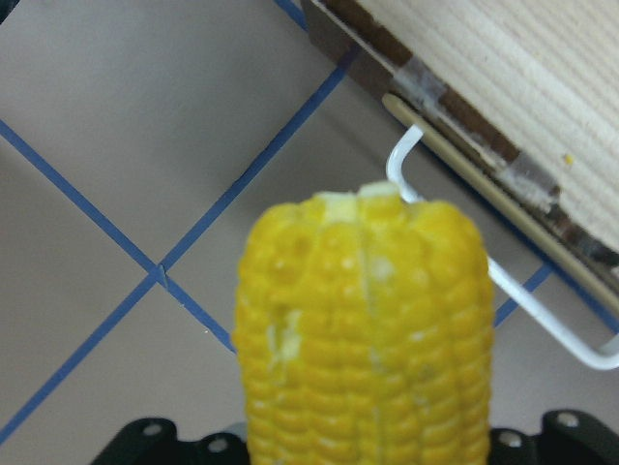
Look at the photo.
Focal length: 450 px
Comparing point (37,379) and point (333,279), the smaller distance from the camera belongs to point (333,279).
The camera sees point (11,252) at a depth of 39.0 cm.
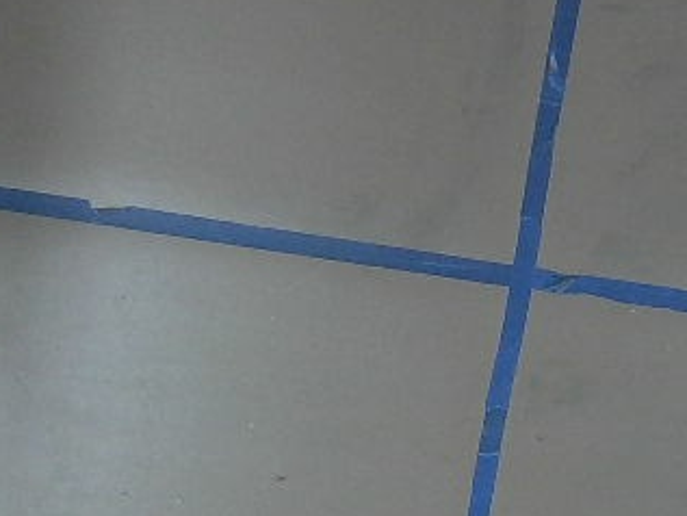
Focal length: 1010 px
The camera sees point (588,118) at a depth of 44.4 cm.
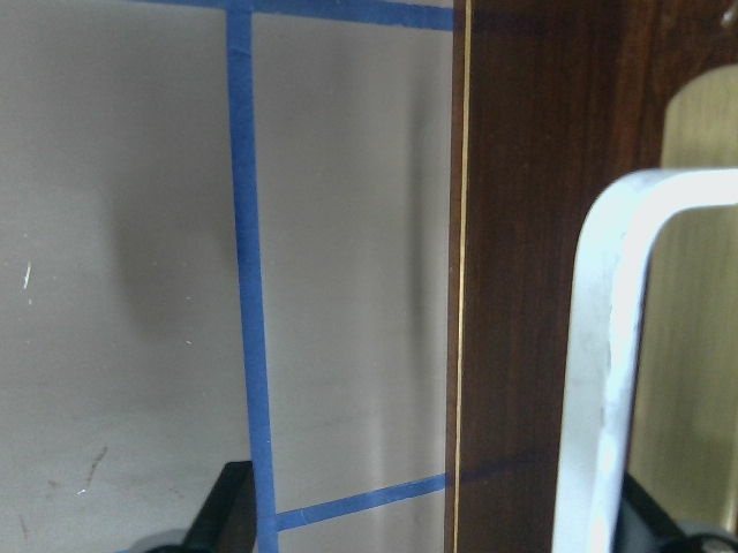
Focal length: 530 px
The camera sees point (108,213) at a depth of 21.1 cm.
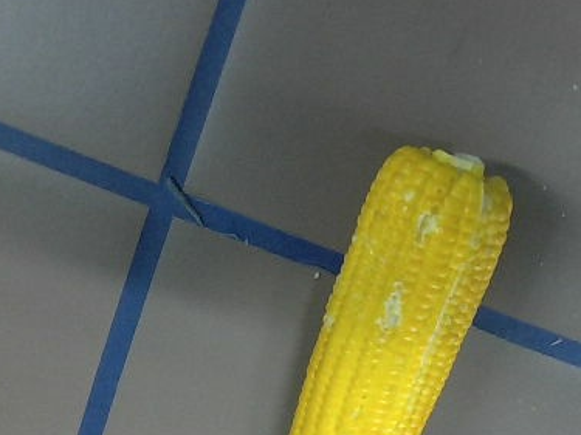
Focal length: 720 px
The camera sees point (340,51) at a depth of 27.5 cm.
